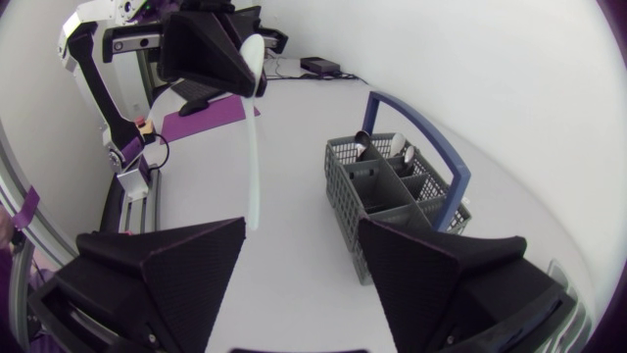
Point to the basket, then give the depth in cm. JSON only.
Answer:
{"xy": [392, 191], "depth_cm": 30.8}

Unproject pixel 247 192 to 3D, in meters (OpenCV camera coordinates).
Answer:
(-0.117, 0.056, 0.443)

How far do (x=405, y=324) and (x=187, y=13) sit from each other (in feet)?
0.635

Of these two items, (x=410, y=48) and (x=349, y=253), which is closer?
(x=349, y=253)

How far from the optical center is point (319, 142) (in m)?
0.585

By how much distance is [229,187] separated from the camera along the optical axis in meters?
0.454

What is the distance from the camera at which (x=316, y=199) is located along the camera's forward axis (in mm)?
428

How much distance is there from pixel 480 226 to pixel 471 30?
57.5 centimetres

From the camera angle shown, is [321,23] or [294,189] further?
[321,23]

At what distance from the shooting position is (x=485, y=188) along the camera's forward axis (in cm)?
43.0

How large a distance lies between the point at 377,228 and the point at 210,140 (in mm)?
604

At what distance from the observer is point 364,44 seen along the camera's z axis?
913 millimetres

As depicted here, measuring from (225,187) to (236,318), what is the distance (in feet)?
0.901

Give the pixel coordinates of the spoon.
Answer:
[253, 147]

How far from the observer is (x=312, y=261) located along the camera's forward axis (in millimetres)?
325

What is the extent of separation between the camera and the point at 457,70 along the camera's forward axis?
1.840 feet

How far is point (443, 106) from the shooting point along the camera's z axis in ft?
2.185

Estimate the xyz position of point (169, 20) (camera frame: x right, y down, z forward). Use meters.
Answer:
(-0.085, -0.092, 0.099)

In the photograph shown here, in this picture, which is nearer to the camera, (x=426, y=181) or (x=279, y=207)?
(x=426, y=181)
